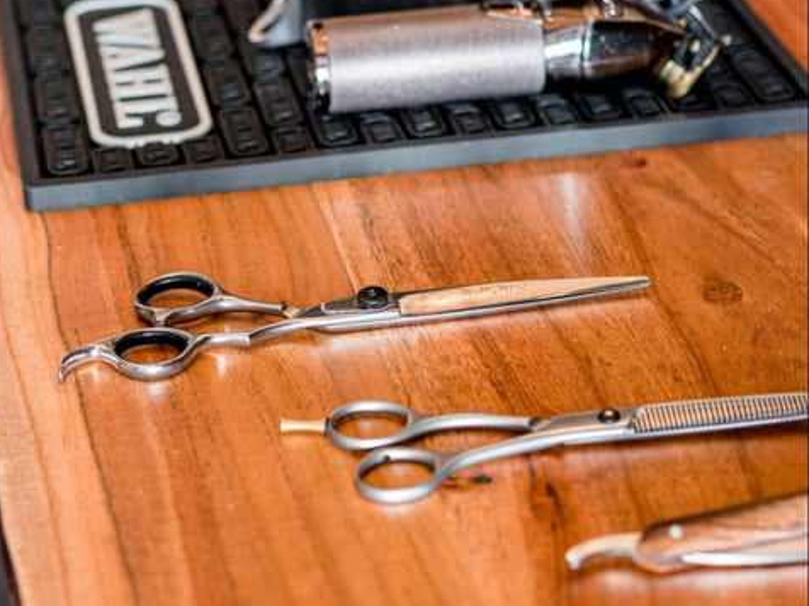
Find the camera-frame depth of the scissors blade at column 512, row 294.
approx. 28.1 in

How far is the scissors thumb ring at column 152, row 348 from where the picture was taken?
approx. 27.8 in

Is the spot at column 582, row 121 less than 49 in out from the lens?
yes

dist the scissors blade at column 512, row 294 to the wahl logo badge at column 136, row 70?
approx. 7.0 in

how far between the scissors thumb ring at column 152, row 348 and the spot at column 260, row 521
approx. 3.3 in

